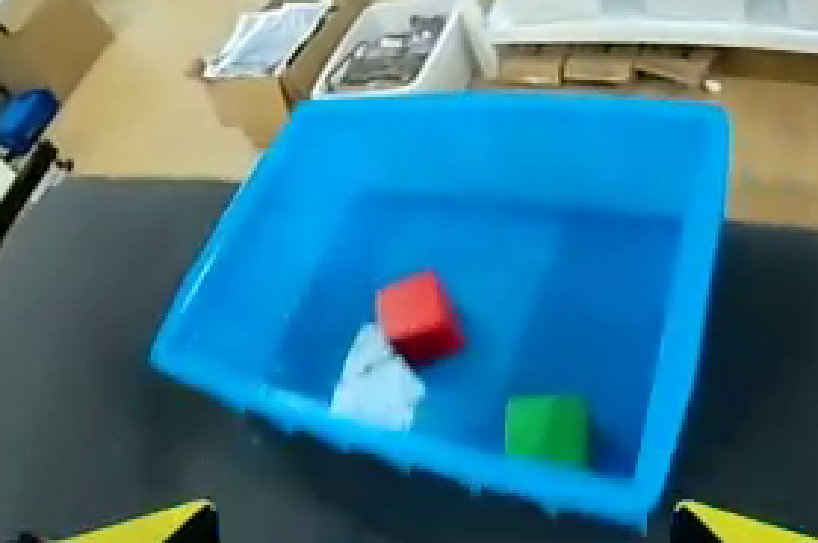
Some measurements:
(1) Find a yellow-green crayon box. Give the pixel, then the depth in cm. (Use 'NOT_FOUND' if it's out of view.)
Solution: NOT_FOUND
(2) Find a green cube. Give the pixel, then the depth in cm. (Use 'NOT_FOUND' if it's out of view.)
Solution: 541,429, 24.5 cm
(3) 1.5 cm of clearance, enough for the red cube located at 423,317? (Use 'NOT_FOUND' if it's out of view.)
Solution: no
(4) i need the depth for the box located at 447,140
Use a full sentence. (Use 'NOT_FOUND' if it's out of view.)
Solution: The distance from the camera to the box located at 447,140 comes out to 31.1 cm.
